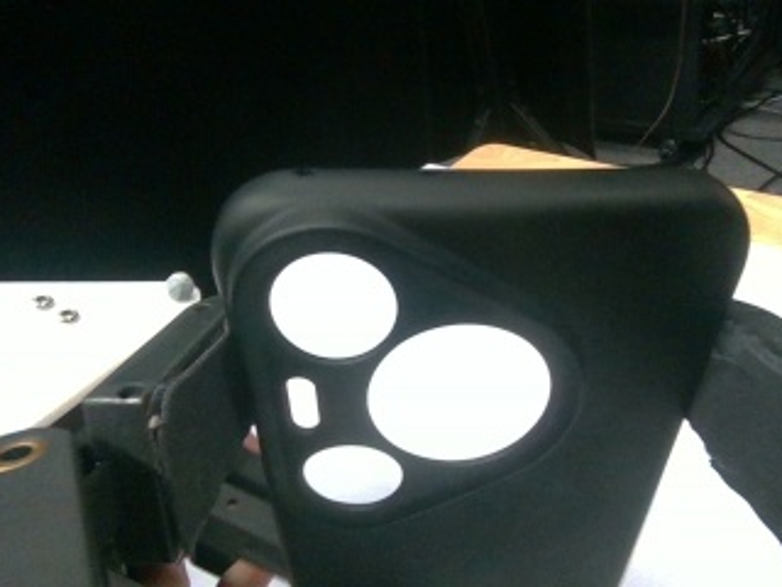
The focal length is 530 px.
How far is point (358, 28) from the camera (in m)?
1.21
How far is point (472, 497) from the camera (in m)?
0.09
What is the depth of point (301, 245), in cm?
7.0
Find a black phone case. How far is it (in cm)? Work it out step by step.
Position in the image: (485, 404)
Opposite edges: (248, 380), (701, 376)
Apparent span = √((701 − 248)² + (380 − 376)²) = 453 px
Real span ≈ 7.1 cm
Distance from the camera = focal length × real span / apparent span = 530 × 7.1 / 453 = 8.3 cm
